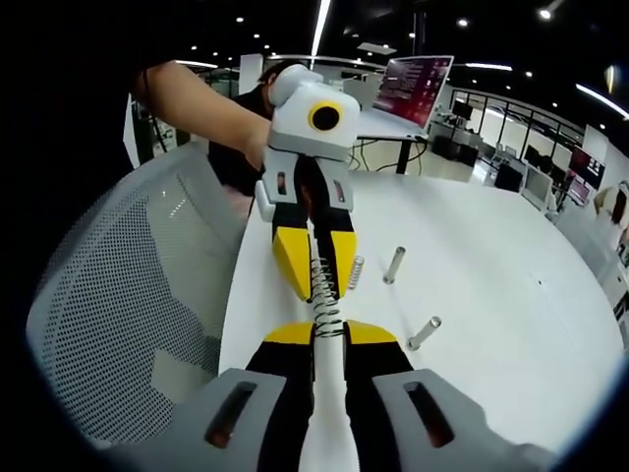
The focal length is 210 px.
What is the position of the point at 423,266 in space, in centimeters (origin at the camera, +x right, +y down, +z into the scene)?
(15.6, 5.3, 29.7)

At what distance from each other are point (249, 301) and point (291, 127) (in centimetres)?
19.8

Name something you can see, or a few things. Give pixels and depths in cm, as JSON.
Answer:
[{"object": "spring", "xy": [323, 296], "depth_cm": 12.8}, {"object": "open laptop", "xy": [413, 83], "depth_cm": 44.0}]

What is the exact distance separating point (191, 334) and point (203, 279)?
75 millimetres

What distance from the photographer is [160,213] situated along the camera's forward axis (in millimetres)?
189

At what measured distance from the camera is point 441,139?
3967 mm

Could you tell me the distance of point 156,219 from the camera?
182 millimetres

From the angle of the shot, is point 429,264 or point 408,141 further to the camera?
point 408,141

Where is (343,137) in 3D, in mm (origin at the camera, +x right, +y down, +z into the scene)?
(17, -82, 166)

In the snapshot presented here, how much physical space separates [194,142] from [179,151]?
0.04m

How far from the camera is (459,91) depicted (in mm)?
4019

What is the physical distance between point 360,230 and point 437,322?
0.733 ft

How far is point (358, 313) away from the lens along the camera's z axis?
0.23m

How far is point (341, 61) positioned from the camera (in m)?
4.18

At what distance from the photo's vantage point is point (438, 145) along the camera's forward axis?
406.4 cm

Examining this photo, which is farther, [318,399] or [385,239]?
[385,239]

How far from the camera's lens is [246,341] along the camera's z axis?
19.1 centimetres
